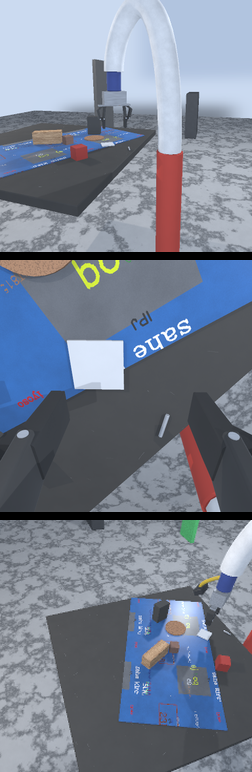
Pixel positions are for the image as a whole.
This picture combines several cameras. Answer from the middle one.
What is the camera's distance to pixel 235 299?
153mm

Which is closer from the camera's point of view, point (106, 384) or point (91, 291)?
point (91, 291)

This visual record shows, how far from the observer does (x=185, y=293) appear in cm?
15.2

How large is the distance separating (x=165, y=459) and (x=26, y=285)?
1.157 metres

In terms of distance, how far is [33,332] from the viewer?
17.3cm

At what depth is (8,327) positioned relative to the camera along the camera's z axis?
0.562 feet

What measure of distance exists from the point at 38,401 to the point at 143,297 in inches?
6.01

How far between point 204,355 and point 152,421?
0.093 metres

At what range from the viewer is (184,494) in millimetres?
1313

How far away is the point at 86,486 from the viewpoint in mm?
292

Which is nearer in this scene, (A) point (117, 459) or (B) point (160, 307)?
(B) point (160, 307)

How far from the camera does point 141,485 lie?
1.272 meters

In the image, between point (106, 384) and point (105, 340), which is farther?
point (106, 384)

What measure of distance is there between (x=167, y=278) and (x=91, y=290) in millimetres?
61

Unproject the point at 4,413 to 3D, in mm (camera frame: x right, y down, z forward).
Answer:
(-140, 31, 221)

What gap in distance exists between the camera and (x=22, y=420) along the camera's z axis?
22.6 cm

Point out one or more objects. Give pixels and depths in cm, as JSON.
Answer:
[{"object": "tile", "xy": [97, 364], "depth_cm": 18.3}]

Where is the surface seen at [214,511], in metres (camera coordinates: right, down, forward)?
(0.117, 0.165, 0.247)
